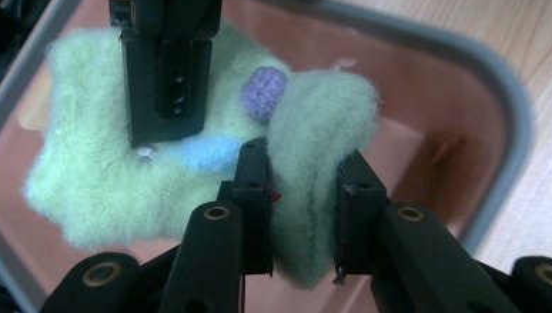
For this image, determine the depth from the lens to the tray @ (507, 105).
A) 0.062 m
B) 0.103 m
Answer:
B
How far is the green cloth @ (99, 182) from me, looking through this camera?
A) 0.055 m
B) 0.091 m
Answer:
B
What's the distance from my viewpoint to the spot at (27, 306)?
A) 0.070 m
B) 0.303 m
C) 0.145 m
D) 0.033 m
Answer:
C
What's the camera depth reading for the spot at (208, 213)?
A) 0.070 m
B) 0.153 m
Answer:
A
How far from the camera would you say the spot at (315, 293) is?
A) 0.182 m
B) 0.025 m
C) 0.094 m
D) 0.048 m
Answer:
A
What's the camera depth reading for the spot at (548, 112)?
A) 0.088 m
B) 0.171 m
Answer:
B
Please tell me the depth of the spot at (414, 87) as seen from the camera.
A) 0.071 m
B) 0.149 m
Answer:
B
